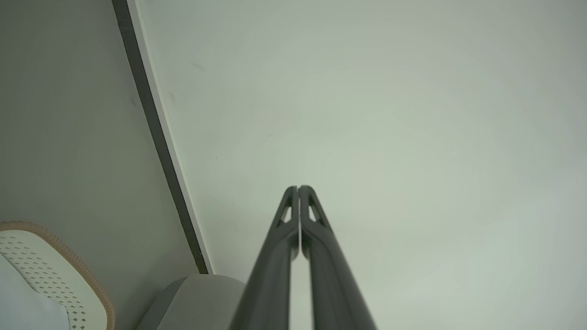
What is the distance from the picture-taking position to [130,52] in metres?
0.580

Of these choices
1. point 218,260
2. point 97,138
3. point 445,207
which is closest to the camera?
point 97,138

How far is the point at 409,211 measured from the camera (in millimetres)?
770

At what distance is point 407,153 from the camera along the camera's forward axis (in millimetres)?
678

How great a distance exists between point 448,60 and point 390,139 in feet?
0.801

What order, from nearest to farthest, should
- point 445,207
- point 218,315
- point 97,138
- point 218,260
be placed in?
1. point 97,138
2. point 218,315
3. point 445,207
4. point 218,260

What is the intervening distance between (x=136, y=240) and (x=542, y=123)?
122.2 cm

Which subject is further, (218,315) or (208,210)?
(208,210)

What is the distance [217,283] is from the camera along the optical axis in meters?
0.731

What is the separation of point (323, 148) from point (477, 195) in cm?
54.5

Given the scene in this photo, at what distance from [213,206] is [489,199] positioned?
95.0 cm

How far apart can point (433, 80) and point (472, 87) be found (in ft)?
0.362

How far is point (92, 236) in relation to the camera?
0.496m

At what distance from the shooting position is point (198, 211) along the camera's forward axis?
32.13 inches

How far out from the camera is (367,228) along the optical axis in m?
0.811

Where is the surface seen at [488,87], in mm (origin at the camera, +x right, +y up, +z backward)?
(525, 241, -580)

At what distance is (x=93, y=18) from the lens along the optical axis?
482mm

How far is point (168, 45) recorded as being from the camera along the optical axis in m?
0.576

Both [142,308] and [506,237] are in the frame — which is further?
[506,237]

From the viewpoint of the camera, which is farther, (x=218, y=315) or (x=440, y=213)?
(x=440, y=213)

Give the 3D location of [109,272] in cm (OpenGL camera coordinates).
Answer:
(-46.1, -23.8, -53.5)

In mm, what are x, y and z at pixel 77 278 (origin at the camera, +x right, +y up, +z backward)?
(-340, -160, -329)

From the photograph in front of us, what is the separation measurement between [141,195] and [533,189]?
4.086 feet
